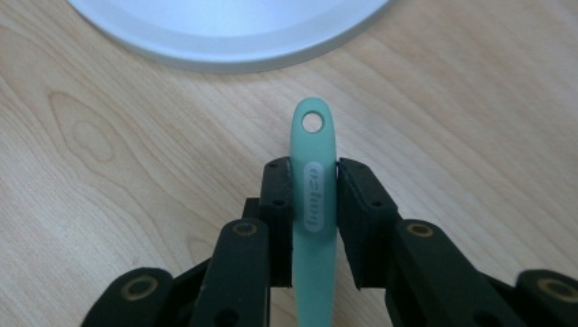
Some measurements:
Which of pixel (420, 282) and pixel (196, 194) is at the front, depth-wise?
Pixel (420, 282).
camera to pixel (108, 205) distance pls
139 mm.
How far does pixel (26, 309) lie from the point of view of this shot?
136 mm.
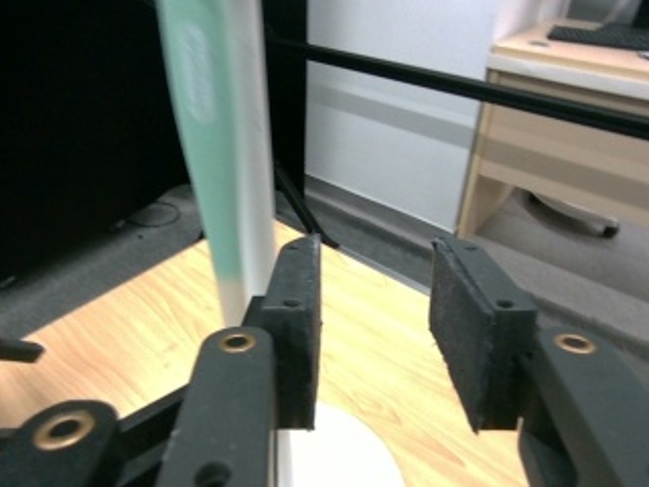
camera to pixel (335, 147) distance pls
1821 mm.
How far does pixel (428, 118) lie from the point of view of this shot?
1491 mm.
